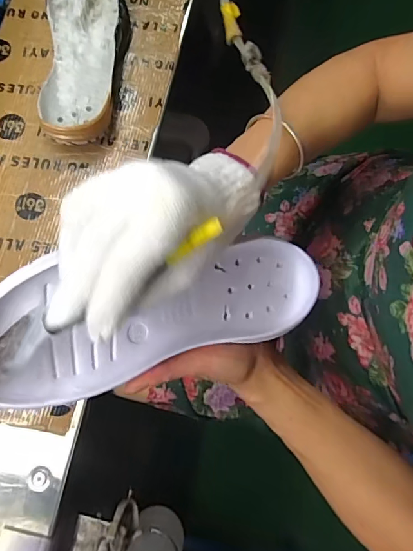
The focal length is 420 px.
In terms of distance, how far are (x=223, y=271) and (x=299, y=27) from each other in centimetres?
84.8

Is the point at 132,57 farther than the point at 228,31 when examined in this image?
Yes

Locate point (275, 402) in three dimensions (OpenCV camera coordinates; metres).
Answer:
(0.056, 0.098, 0.382)

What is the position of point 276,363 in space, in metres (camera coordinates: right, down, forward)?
(0.060, 0.069, 0.394)

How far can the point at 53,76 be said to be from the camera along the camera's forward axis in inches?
17.62

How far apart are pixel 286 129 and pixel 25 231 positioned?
0.314 m

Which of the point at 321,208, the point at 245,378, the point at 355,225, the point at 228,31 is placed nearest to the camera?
the point at 245,378

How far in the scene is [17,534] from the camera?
0.457m

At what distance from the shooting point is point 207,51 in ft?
3.391

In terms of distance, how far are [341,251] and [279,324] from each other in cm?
12.8

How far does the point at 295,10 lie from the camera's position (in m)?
0.860

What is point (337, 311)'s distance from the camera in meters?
0.453

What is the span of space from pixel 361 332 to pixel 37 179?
38.6cm

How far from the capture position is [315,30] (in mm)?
933

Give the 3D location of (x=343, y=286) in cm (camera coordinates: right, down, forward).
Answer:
(13.8, 0.4, 44.2)

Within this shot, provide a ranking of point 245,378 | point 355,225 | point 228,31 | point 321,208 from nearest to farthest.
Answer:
point 245,378, point 228,31, point 355,225, point 321,208

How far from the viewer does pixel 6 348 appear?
265 millimetres

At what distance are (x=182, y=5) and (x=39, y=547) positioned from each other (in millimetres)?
624

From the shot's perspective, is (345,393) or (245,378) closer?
(245,378)

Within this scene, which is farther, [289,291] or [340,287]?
[340,287]

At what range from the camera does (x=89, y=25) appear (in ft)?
1.510

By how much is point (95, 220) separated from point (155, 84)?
329mm

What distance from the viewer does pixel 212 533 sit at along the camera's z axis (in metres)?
1.120
